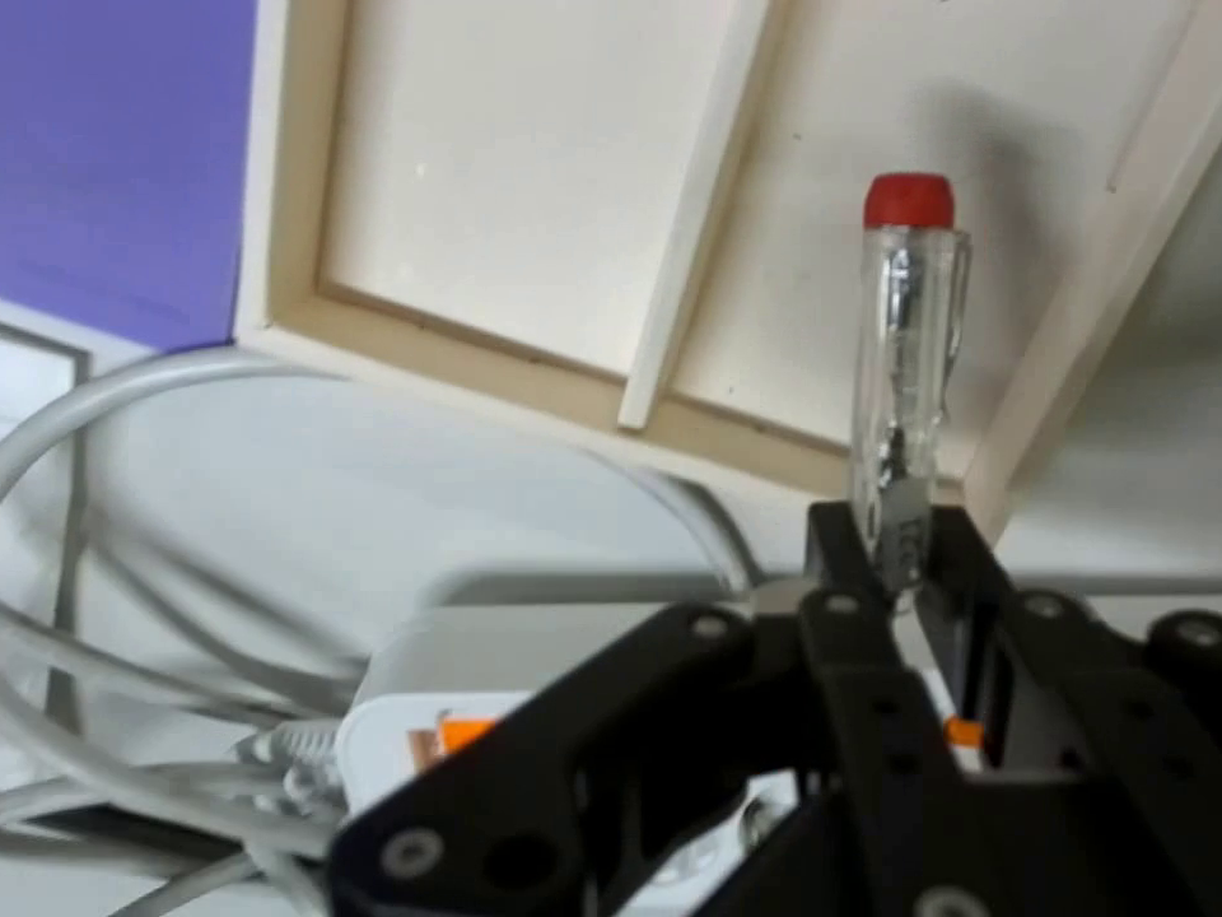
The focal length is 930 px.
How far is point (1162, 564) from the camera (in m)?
0.259
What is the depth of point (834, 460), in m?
0.239
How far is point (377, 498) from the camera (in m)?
0.257
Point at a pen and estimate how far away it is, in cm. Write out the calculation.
Location: (901, 333)
Opposite edges: (896, 592), (921, 173)
Span in pixels = √((921 - 896)² + (592 - 173)²) = 420 px
Physical span ≈ 7.1 cm
Depth = focal length · physical span / span in pixels = 930 · 7.1 / 420 = 15.7 cm
